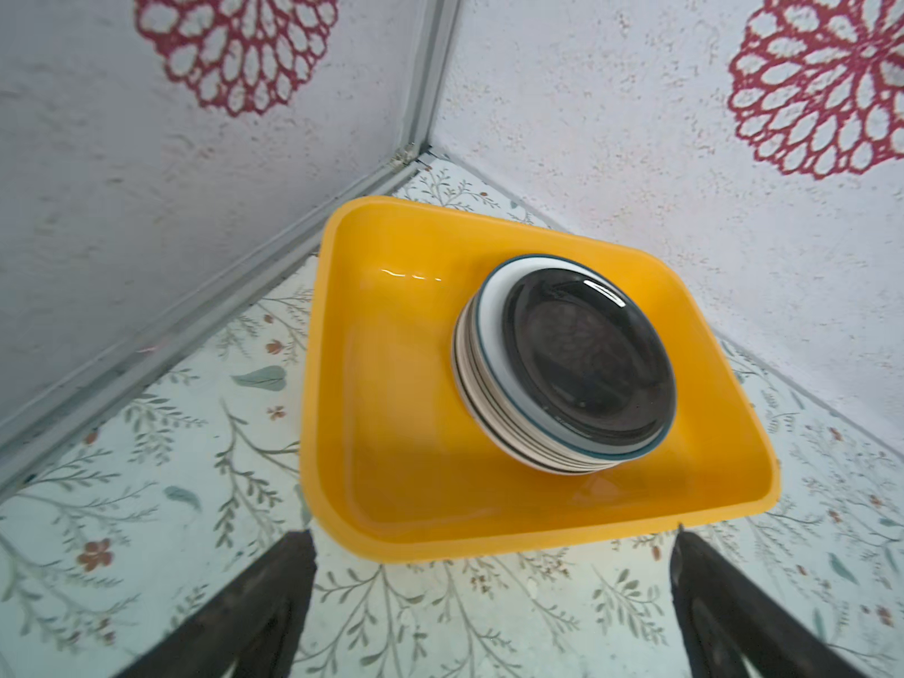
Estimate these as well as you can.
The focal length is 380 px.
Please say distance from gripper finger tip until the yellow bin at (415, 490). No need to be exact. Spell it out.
Eighteen centimetres
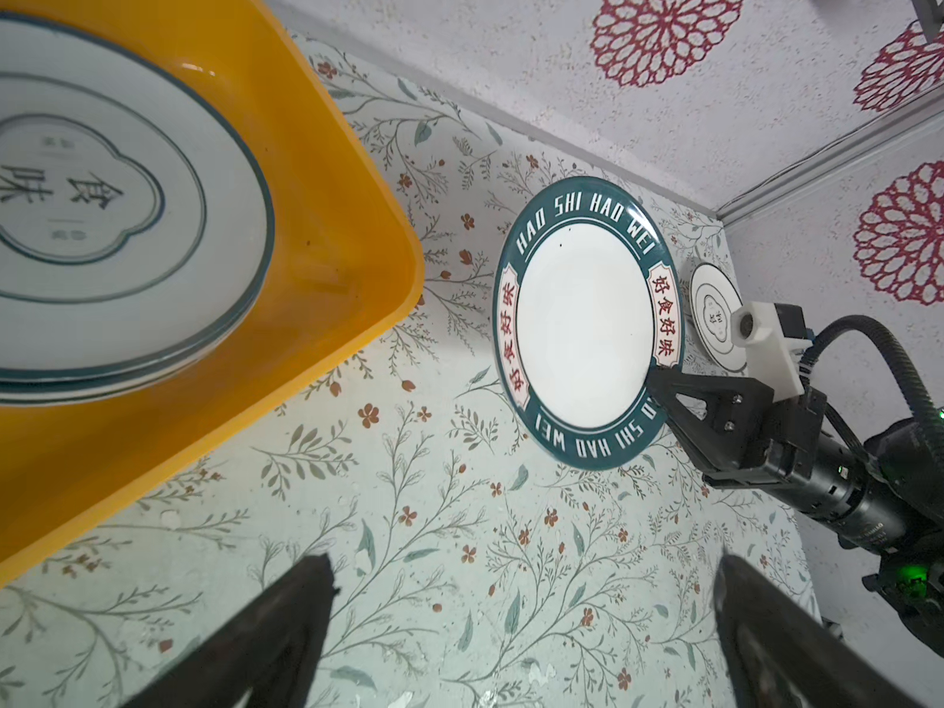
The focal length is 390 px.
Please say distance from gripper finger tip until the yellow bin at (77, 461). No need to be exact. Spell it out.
Twenty-seven centimetres
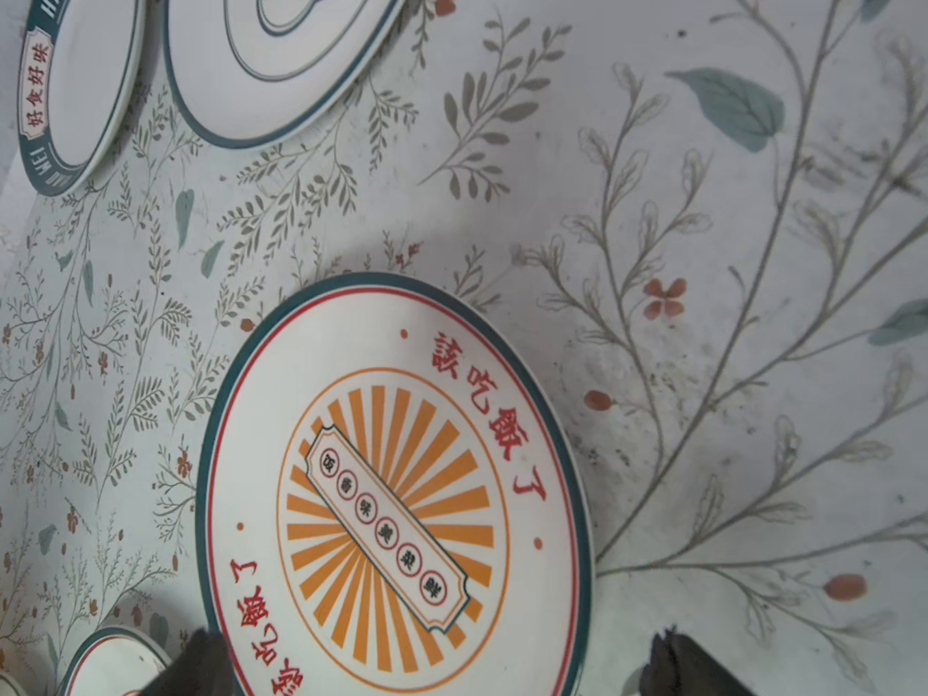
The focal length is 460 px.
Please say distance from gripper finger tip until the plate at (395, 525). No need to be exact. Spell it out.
Eight centimetres
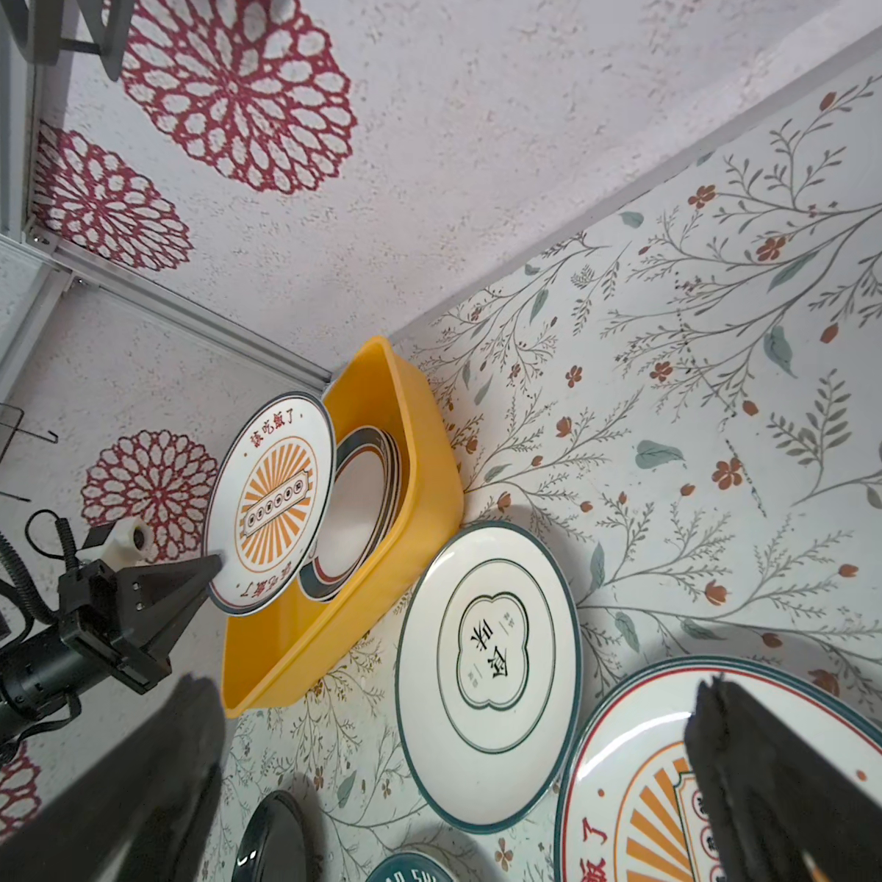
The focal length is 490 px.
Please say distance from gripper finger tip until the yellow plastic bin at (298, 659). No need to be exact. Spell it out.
Forty centimetres
